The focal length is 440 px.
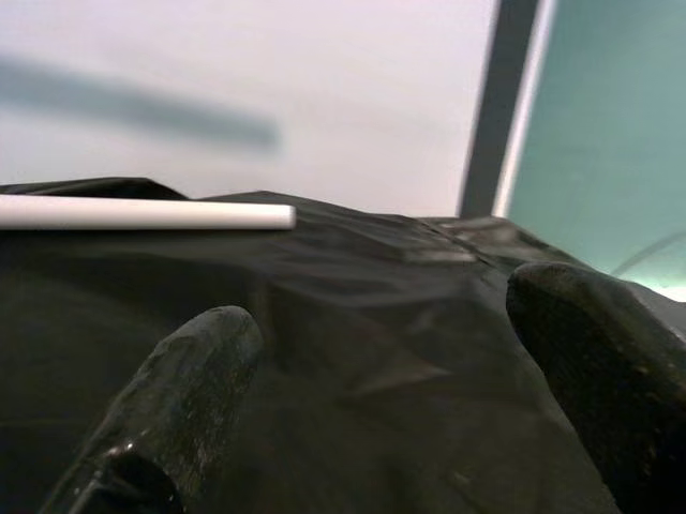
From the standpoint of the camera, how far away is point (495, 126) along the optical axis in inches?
30.70

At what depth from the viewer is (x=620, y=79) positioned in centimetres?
82.4

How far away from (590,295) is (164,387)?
71 mm

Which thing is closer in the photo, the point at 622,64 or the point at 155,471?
the point at 155,471

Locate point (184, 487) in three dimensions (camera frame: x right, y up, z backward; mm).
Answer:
(-23, -35, -63)

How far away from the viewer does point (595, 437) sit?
0.071 m

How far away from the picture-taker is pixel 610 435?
0.067 metres

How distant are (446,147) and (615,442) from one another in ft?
2.524

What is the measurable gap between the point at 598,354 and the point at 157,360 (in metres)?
0.071

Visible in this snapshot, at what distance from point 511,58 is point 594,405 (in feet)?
2.696

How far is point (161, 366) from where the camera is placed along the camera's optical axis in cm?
6.9

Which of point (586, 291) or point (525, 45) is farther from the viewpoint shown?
point (525, 45)

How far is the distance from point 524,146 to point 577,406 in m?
0.830

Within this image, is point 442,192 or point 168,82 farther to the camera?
point 442,192

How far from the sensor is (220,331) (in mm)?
81

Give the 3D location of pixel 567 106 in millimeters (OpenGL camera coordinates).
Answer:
(417, 268, -809)

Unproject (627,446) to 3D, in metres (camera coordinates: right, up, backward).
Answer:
(0.042, -0.029, -0.064)

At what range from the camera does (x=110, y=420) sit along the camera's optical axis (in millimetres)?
61

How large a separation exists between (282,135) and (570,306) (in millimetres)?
633

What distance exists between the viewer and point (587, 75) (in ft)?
2.647

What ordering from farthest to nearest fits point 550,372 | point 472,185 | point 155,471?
point 472,185
point 550,372
point 155,471

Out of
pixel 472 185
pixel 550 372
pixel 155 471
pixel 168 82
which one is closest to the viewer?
pixel 155 471

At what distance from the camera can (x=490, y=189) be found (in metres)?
0.821
